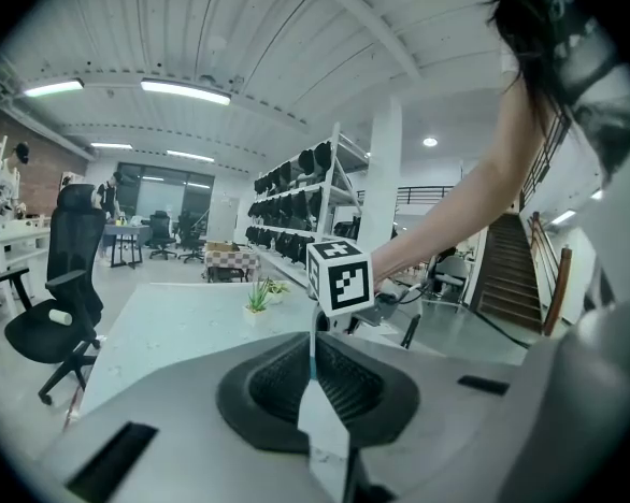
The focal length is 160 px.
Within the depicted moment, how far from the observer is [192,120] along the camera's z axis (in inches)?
86.70

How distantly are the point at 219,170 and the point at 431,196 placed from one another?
7.516 m

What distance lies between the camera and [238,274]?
85.84 inches

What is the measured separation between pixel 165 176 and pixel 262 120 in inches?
147.53

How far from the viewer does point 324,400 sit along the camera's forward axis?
21.0 cm

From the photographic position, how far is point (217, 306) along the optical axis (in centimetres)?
42.5

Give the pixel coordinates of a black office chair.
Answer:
[57, 319]

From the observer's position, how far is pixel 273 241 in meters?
2.057

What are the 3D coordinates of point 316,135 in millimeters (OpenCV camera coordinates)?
(45, -2260, 2763)

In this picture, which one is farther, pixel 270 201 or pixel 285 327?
pixel 270 201

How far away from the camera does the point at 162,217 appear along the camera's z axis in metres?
2.976

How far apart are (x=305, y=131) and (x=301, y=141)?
669mm

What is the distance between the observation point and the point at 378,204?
1.414 metres

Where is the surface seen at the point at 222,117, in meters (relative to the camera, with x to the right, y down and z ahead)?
(-1.721, -2.515, 2.238)

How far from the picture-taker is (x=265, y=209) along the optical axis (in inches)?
87.58

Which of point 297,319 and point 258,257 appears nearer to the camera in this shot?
point 297,319

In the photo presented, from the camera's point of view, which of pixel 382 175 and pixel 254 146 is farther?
pixel 254 146

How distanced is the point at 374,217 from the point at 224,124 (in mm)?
3375
